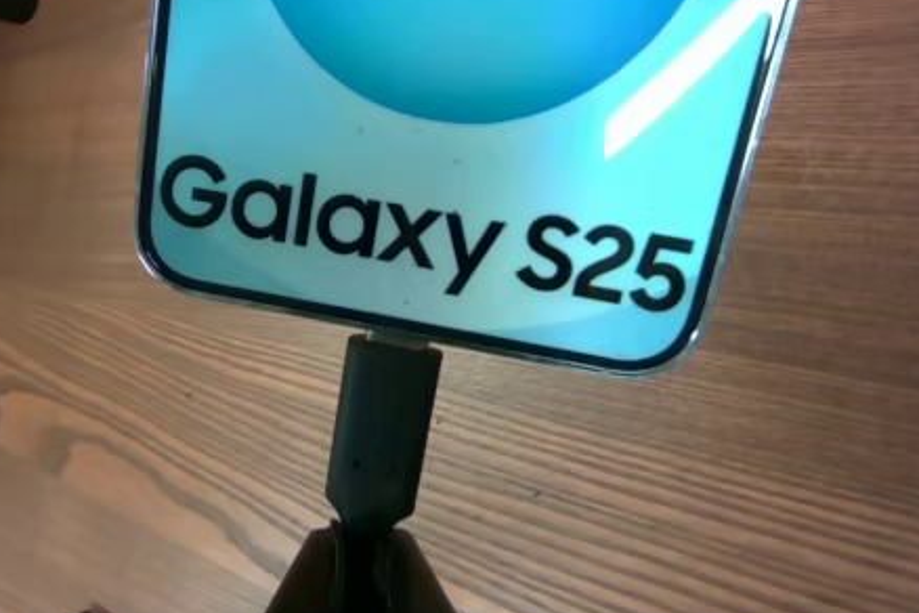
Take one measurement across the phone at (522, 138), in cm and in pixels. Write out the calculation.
Real size ≈ 6.4 cm
Endpoints: (146, 108), (751, 157)
Size in the image = √((751 − 146)² + (157 − 108)²) = 607 px
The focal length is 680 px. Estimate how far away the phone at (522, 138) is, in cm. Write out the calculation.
Depth = focal length × real size / size in the image = 680 × 6.4 / 607 = 7.2 cm
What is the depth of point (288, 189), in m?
0.07
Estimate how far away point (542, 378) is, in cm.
33.4
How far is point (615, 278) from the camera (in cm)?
7.2
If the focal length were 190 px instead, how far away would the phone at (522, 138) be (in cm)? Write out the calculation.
Depth = focal length × real size / size in the image = 190 × 6.4 / 607 = 2.0 cm
